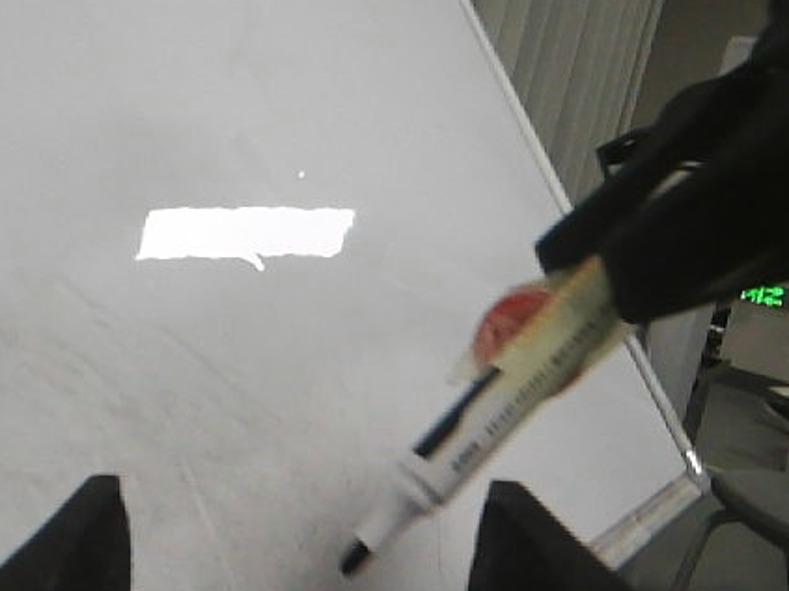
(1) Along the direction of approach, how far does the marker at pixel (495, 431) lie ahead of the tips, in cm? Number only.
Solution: 8.6
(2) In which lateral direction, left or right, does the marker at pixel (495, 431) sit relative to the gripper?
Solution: right
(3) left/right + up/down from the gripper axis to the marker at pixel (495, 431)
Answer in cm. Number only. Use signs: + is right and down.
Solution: 4.4, 3.4
